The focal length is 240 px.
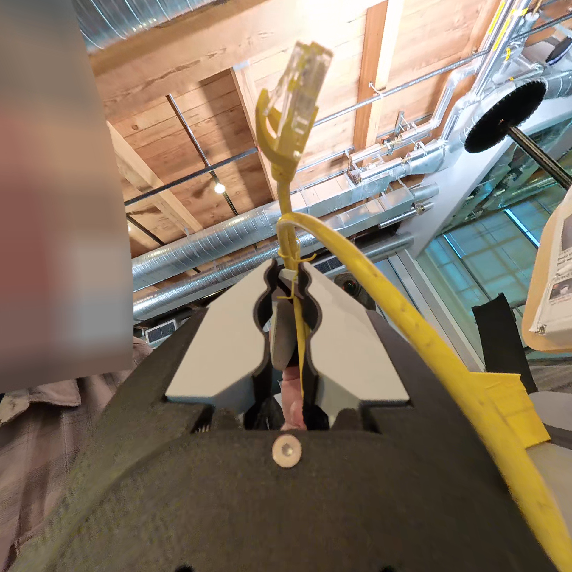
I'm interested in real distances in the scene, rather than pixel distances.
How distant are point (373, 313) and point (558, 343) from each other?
0.315 metres

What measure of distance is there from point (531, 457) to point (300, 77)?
576mm

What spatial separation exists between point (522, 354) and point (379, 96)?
2.422 m

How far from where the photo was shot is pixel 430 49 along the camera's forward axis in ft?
8.084

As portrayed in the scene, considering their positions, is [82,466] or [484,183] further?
[484,183]

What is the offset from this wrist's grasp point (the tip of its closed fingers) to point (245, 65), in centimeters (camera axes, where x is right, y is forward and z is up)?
(-30.7, 165.6, 164.5)

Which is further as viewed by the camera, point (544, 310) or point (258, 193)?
point (258, 193)

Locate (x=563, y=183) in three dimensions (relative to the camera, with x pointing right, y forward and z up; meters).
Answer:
(1.459, 1.262, 0.538)

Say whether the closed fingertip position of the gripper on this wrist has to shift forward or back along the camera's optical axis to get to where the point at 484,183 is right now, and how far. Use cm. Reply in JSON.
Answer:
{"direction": "forward", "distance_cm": 365.2}

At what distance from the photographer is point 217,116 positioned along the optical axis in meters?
2.360

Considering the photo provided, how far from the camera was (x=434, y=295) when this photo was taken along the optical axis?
4.830 meters

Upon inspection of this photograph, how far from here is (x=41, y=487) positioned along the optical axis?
8.94 inches

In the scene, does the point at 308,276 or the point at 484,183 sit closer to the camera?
the point at 308,276

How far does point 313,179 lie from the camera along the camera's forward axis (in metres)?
3.553

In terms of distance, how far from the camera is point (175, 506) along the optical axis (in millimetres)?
42

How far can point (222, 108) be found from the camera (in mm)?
2311

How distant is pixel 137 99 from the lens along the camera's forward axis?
155.7 cm

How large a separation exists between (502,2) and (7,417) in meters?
3.679

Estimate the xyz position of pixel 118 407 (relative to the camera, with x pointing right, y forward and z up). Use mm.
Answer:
(-43, 61, -31)

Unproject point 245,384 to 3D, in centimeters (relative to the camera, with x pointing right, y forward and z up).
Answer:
(-1.2, 6.8, -2.8)

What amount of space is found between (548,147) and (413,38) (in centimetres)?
253.0

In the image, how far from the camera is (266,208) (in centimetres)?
304.5

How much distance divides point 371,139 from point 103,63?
2569 millimetres

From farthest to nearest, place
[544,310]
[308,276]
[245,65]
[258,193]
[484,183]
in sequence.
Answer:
[484,183] → [258,193] → [245,65] → [544,310] → [308,276]

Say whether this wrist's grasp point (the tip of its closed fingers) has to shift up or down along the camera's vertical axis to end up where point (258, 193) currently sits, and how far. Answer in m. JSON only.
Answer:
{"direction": "up", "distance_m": 1.308}

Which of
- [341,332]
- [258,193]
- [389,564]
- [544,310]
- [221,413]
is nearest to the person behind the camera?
[389,564]

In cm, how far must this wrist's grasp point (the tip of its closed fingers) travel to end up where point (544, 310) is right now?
35.4
